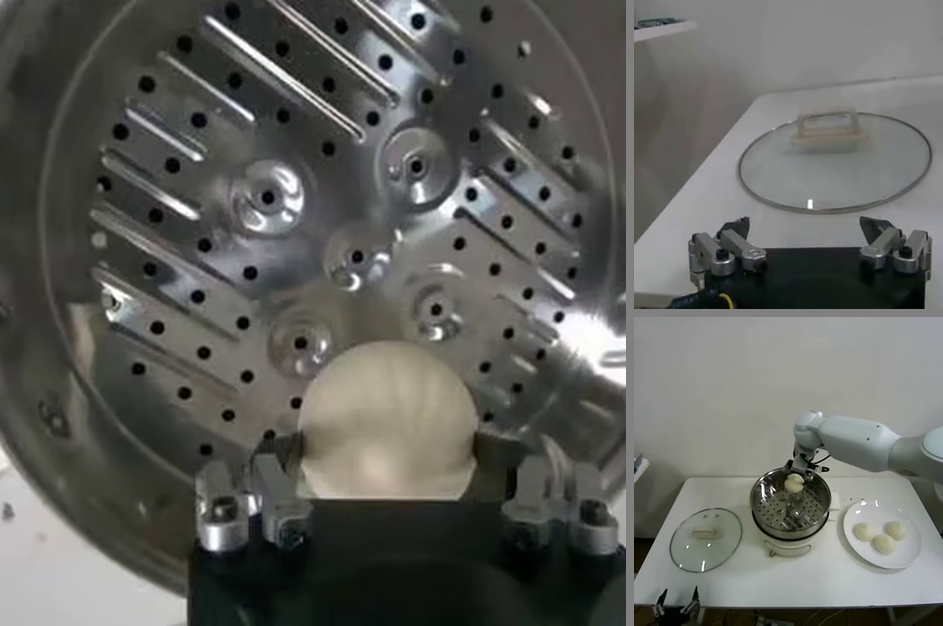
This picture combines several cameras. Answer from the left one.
### Please determine whether point (10,514) is closer to the camera than point (58,262). Answer yes or no.
no

### Please determine whether point (52,152) is closer to the camera than point (582,310). Answer yes or no.
yes

### What's the depth to point (625,298)? No need to be exact.
0.27 metres

### Point (504,80) is how far from point (296,218)? No need to be exact.
0.12 metres

### I need to know if point (504,80) is closer than 0.1 metres to the camera. Answer yes or no.
no

